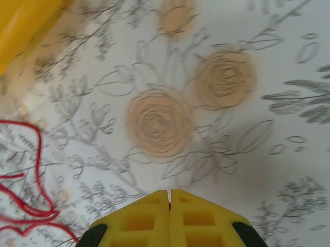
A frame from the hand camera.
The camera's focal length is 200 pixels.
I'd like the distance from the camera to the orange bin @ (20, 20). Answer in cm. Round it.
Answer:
9
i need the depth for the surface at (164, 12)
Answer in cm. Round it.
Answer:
10
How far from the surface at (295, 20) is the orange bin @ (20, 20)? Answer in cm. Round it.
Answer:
12
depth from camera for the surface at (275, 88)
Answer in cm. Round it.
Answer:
9
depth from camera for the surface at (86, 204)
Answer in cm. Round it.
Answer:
14
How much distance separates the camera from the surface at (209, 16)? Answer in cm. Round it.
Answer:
9
